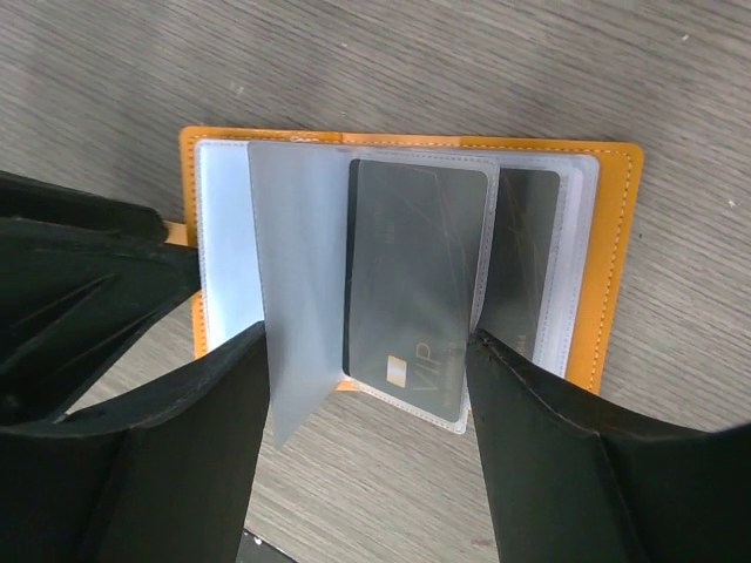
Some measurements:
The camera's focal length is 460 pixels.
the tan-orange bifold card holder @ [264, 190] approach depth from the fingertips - 14 mm
